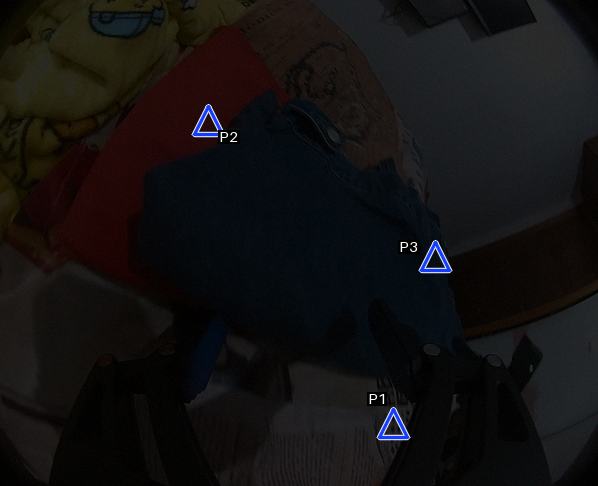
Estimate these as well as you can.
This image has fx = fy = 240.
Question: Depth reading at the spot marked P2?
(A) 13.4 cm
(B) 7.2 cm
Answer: A

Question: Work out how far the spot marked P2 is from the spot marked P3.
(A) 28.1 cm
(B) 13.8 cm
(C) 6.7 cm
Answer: A

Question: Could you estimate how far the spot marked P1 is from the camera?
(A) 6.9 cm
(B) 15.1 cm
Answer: B

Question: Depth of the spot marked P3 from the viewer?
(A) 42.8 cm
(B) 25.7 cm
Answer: B

